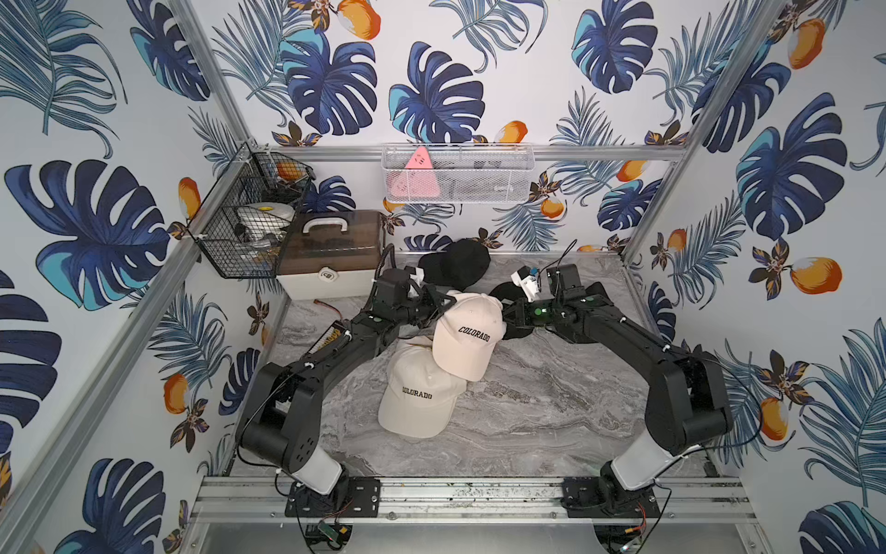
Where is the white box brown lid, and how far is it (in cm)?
(323, 249), 112.6 cm
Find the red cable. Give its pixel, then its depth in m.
(316, 301), 1.105 m
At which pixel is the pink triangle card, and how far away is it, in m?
(417, 180), 0.905 m
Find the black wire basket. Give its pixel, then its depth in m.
(244, 231), 0.854 m
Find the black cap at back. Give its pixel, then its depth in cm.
(457, 266), 112.6 cm
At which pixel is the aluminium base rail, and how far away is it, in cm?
(215, 500), 77.9 cm
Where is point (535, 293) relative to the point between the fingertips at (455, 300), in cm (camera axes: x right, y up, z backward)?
19.1, 1.6, 3.3
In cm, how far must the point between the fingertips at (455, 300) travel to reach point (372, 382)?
32.8
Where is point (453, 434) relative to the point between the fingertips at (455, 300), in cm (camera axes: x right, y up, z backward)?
-0.5, -33.2, 0.0
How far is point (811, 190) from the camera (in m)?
0.631
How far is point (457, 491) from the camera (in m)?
0.773
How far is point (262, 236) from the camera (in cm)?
85.9
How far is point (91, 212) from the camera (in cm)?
53.0
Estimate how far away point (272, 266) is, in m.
0.774
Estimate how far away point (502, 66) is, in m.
0.792
